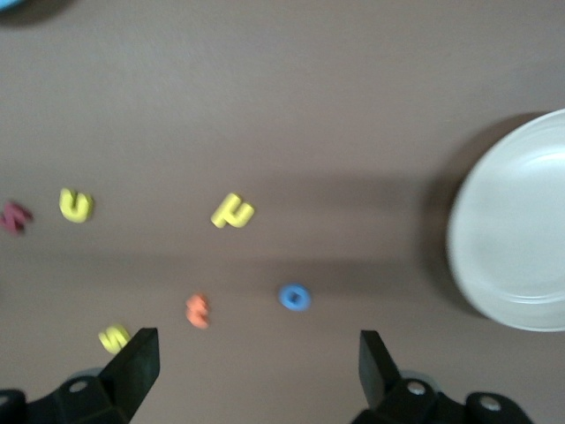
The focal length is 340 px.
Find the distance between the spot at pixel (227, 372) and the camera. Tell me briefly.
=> Close to 356 mm.
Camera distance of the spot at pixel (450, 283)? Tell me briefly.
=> Approximately 327 mm.
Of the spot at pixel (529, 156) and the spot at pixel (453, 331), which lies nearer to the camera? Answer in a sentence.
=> That's the spot at pixel (529, 156).
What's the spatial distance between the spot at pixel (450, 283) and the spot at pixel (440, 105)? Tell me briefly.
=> Straight line: 165 mm.
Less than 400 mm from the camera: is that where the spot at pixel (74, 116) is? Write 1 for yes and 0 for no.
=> 1
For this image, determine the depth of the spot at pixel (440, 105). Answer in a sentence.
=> The spot at pixel (440, 105) sits about 287 mm away.
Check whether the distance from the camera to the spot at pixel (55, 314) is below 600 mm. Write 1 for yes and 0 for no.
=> 1
